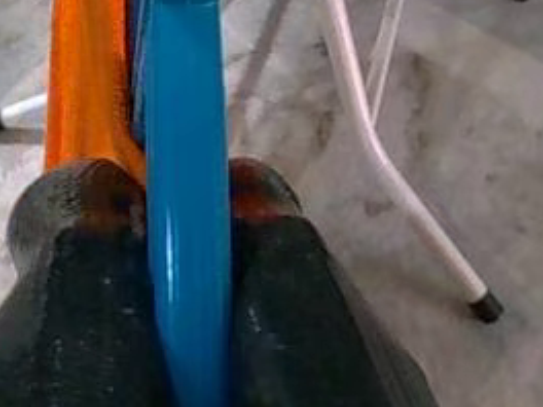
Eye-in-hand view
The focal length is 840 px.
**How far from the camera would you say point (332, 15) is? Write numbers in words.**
Seven hundred forty-eight millimetres.

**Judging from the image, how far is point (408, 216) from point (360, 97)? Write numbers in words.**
One hundred forty-three millimetres.

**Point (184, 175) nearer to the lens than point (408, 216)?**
Yes.

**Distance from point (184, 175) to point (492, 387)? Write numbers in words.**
Eight hundred sixty millimetres.

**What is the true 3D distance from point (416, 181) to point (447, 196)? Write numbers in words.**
Thirty-eight millimetres.

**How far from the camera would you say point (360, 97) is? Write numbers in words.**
Eight hundred nineteen millimetres.

